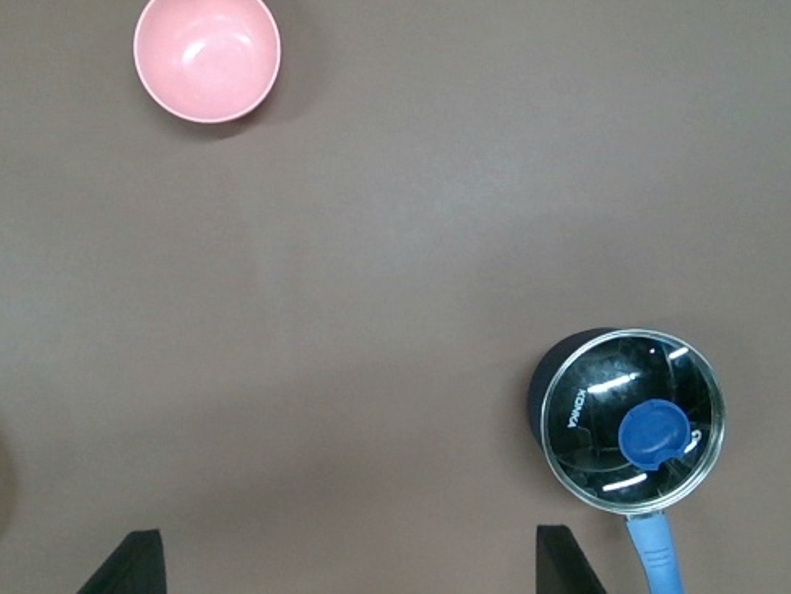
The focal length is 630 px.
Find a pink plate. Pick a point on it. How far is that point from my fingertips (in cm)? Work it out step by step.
Where the fingertips would meet: pixel (351, 539), depth ~ 16.4 cm
Pink plate: pixel (205, 46), depth ~ 62.0 cm
Ahead = object depth - fingertip depth = 62.0 - 16.4 = 45.6 cm
Right of the fingertips ~ -17.5 cm
Down from the fingertips ~ -32.1 cm
Straight-line distance = sqrt(ahead**2 + right**2 + down**2) = sqrt(45.6**2 + (-17.5)**2 + (-32.1)**2) = 58.4 cm
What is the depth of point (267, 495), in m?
0.66
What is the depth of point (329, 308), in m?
0.65
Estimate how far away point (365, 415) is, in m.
0.65
